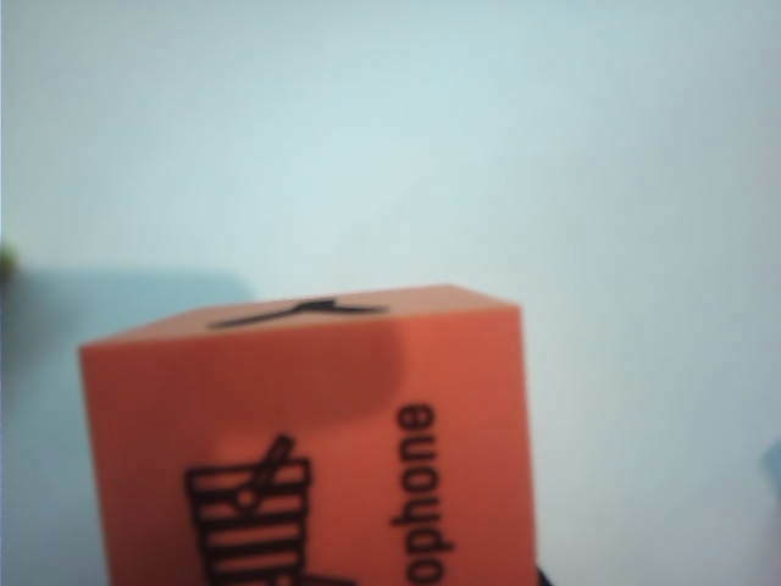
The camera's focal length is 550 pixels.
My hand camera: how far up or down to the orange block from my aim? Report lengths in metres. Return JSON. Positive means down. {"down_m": -0.031}
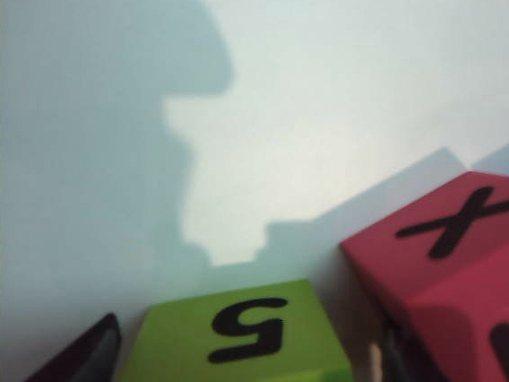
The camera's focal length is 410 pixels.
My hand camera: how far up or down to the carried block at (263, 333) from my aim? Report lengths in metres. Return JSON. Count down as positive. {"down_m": 0.006}
